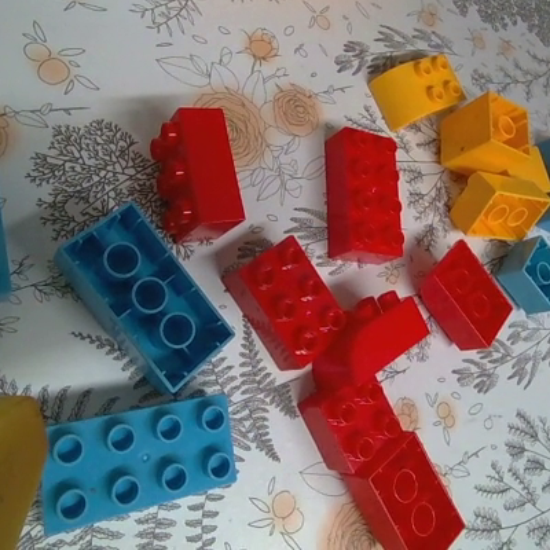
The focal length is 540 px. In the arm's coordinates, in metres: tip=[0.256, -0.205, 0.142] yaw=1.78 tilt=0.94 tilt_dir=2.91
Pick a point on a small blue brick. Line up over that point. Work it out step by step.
Small blue brick: pixel (112, 466)
Where the gripper would land: (148, 422)
Gap right in the image ≈ -0.010 m
Gap up in the image ≈ -0.014 m
Image right, in the arm's axes = (cos(yaw), sin(yaw)) = (cos(1.78), sin(1.78)) = (-0.208, 0.978)
Image up, in the arm's axes = (-sin(yaw), cos(yaw)) = (-0.978, -0.208)
Move = gap right × image right + gap up × image up = -0.010 × (-0.208, 0.978) + (-0.014) × (-0.978, -0.208) = (0.016, -0.007) m
New position = tip + move = (0.256, -0.205) + (0.016, -0.007) = (0.272, -0.212) m
Length of the move = √(0.016² + (-0.007)²) = 0.017 m
Lined up before moving (within 0.02 m)? 0.017 < 0.02, so yes
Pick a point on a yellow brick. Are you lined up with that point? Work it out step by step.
Yellow brick: pixel (421, 88)
Where the gripper would land: (148, 422)
Gap right in the image ≈ 0.136 m
Gap up in the image ≈ 0.175 m
Image right, in the arm's axes = (cos(yaw), sin(yaw)) = (cos(1.78), sin(1.78)) = (-0.208, 0.978)
Image up, in the arm's axes = (-sin(yaw), cos(yaw)) = (-0.978, -0.208)
Move = gap right × image right + gap up × image up = 0.136 × (-0.208, 0.978) + 0.175 × (-0.978, -0.208) = (-0.199, 0.097) m
New position = tip + move = (0.256, -0.205) + (-0.199, 0.097) = (0.057, -0.108) m
Length of the move = √((-0.199)² + 0.097²) = 0.221 m
Lined up (within 0.02 m)? 0.221 ≥ 0.02, so no
